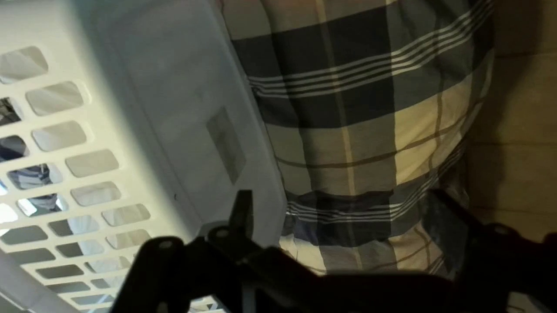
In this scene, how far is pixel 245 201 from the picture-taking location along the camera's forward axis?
5.76 inches

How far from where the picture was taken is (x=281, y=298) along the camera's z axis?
81 millimetres

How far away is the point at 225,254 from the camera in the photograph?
4.08 inches

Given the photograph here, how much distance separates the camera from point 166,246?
10.6 cm

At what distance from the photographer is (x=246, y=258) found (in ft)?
0.311

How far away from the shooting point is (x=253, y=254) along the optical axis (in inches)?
3.83

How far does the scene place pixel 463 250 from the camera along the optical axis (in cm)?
12.7
